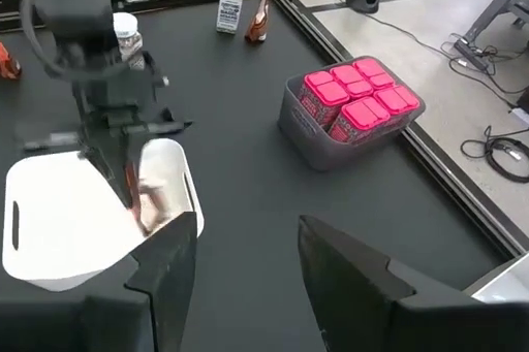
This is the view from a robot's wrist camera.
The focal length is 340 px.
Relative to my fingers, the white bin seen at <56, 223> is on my left.
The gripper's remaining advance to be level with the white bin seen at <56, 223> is 26 cm.
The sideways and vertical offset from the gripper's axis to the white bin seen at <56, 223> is 21 cm to the left and 15 cm down.
